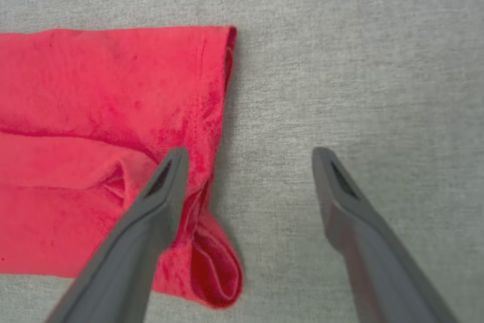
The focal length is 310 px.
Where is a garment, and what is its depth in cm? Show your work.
Pixel: (10, 130)
Edges: (41, 32), (41, 274)
Size in pixels = 274 - 32 = 242 px
Actual size ~ 14.2 cm
Depth = focal length * actual size / size in pixels = 310 * 14.2 / 242 = 18.2 cm
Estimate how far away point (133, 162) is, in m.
0.156
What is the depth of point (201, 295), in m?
0.151
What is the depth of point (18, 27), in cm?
20.1
